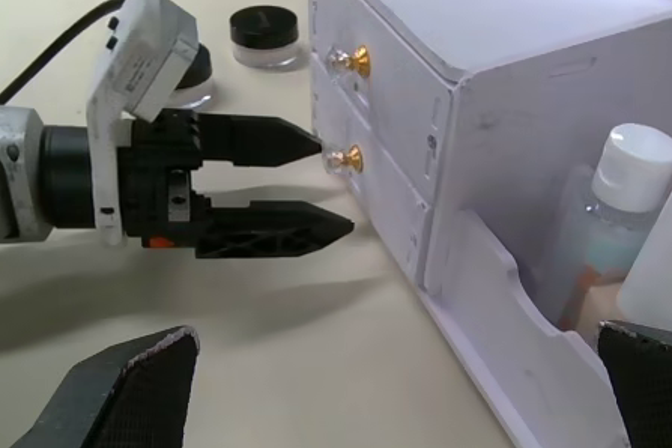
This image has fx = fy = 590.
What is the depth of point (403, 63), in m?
0.23
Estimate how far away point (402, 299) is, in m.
0.29
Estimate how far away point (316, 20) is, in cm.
31.0
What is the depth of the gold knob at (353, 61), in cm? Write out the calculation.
Physical size: about 1.9 cm
Edges: (328, 61), (370, 61)
Size in the image = 370 - 328 = 42 px
Depth = focal length * physical size / size in the image = 590 * 1.9 / 42 = 26.7 cm
